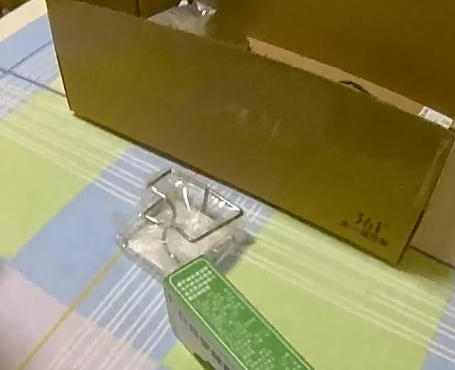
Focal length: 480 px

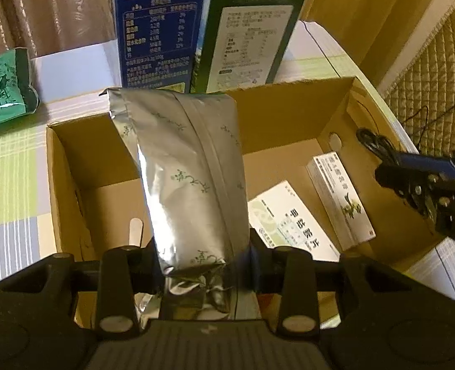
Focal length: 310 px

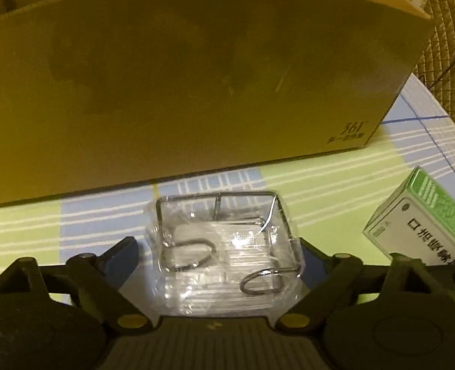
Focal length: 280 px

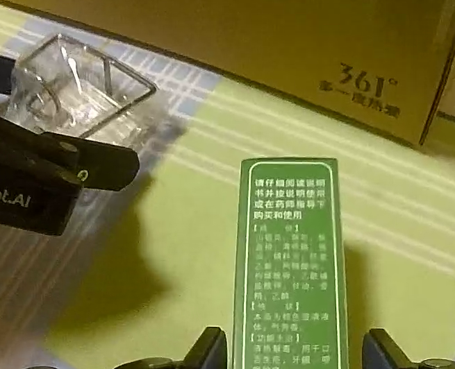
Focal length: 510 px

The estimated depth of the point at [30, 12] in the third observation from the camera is 6.5 cm.
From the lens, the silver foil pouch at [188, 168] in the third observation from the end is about 11.3 cm away.
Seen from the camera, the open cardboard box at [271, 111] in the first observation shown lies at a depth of 31.5 cm.
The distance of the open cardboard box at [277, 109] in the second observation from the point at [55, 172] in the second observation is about 23.1 cm.
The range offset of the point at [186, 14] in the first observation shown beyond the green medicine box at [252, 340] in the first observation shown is 16.1 cm.
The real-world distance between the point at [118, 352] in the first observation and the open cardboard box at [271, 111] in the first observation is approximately 18.2 cm.
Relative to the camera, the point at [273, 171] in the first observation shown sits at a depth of 35.1 cm.
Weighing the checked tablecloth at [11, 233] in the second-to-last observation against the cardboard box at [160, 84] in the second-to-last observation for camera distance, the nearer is the cardboard box.
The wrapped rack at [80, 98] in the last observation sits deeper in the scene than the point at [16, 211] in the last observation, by 8.0 cm.
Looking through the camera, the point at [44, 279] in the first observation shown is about 33.3 cm away.
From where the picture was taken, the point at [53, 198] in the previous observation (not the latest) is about 16.6 cm away.
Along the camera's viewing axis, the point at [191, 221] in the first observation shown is 35.0 cm out.
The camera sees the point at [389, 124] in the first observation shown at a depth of 26.7 cm.
